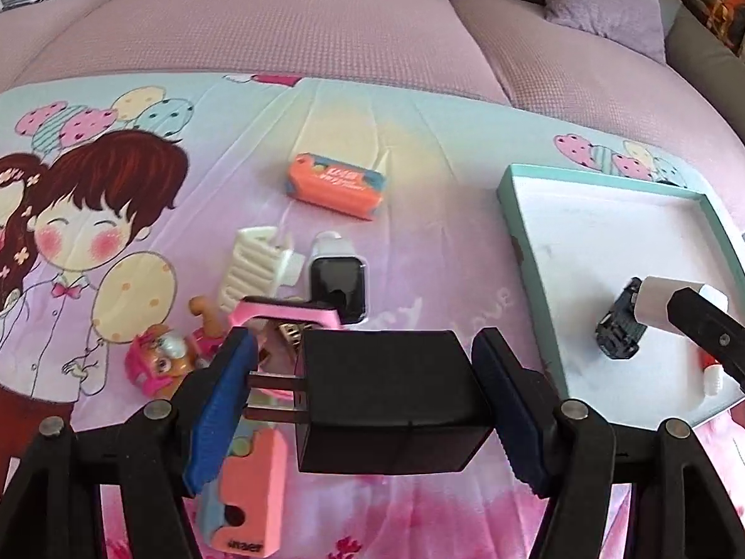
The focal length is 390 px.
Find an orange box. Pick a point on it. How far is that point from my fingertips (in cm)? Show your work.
Where the fingertips would meet: at (360, 335), depth ≈ 13.1 cm
Orange box: at (336, 186), depth ≈ 26.6 cm
Ahead = object depth - fingertip depth = 26.6 - 13.1 = 13.5 cm
Right of the fingertips ≈ -1.7 cm
Down from the fingertips ≈ -6.8 cm
Distance = √(ahead² + right² + down²) = √(13.5² + (-1.7)² + (-6.8)²) = 15.2 cm
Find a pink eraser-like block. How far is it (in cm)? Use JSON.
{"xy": [245, 500], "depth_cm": 14.4}
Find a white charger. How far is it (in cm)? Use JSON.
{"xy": [665, 299], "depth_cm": 14.1}
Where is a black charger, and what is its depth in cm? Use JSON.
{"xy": [389, 399], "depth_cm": 9.3}
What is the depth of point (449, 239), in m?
0.28
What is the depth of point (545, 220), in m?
0.29
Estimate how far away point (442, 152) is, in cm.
32.7
